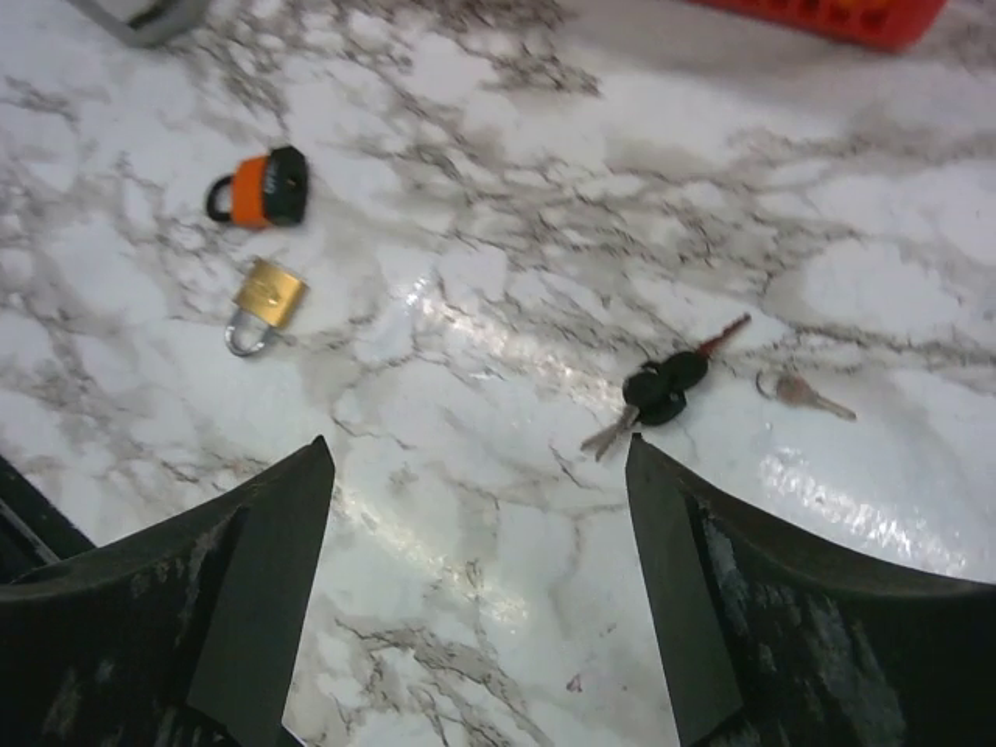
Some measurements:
To slide the orange-and-black padlock @ (268, 185) to the horizontal centre of the photo, which way should it move, right or left?
A: left
B: right
Answer:
B
Should the camera swing left or right to bring the brass padlock @ (271, 291) toward the centre of the view?
A: right
B: left
Answer:
B
